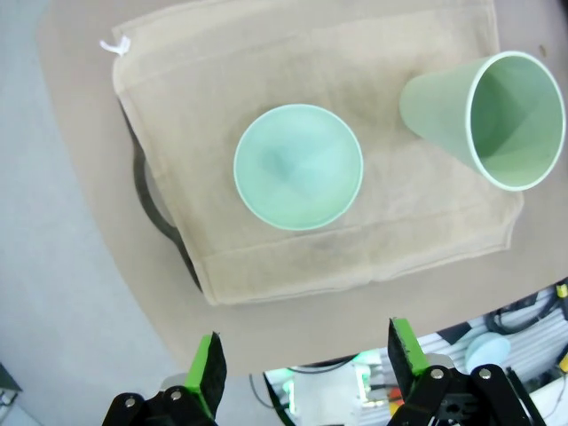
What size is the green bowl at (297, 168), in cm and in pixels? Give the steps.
Real size ≈ 12.4 cm
Edges: (233, 167), (363, 167)
Size in pixels = 363 - 233 = 130 px
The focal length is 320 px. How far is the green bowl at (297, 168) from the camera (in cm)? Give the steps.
Distance = focal length × real size / size in pixels = 320 × 12.4 / 130 = 30.5 cm
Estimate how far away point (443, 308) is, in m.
0.432
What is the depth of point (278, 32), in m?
0.276
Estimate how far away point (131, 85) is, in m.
0.285
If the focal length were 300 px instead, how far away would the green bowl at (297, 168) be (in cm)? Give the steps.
Distance = focal length × real size / size in pixels = 300 × 12.4 / 130 = 28.6 cm
